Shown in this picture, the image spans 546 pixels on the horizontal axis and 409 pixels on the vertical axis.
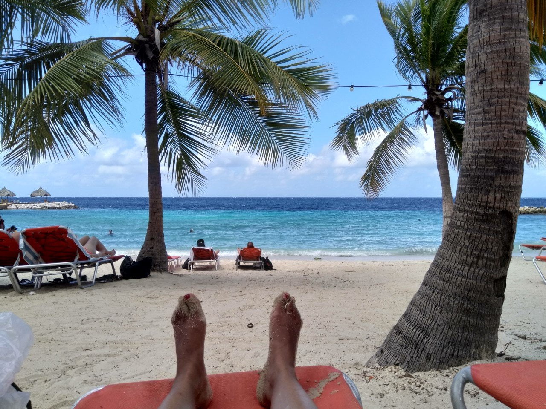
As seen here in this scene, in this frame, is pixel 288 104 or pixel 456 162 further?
pixel 456 162

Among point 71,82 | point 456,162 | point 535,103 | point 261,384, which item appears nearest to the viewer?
point 261,384

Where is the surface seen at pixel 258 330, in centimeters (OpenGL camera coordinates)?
(-14, -124, -355)

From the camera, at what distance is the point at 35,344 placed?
325 centimetres

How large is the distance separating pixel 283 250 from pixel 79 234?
14.4 metres

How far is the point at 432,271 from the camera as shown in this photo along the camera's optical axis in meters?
2.38

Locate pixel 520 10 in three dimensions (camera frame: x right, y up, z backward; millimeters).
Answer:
(1492, 1170, -2178)

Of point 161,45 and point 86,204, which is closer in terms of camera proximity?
point 161,45

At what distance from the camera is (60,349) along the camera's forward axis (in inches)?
123

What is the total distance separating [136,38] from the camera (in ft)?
20.8

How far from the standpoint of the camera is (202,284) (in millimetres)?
5969

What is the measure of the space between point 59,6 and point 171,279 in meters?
4.96

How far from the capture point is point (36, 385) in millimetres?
2490

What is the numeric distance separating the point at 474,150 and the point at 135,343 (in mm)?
3162

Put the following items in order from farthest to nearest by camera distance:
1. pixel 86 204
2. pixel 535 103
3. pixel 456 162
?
pixel 86 204 → pixel 456 162 → pixel 535 103

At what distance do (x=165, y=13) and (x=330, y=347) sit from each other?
5678 millimetres

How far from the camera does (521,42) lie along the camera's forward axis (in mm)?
2172

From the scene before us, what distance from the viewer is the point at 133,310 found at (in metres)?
4.38

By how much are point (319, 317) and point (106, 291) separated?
3291 millimetres

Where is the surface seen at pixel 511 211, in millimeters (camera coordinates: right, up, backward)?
(1415, -42, -2143)

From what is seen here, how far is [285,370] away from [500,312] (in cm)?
150

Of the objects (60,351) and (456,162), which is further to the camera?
(456,162)

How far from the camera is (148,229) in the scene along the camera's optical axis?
6707 mm
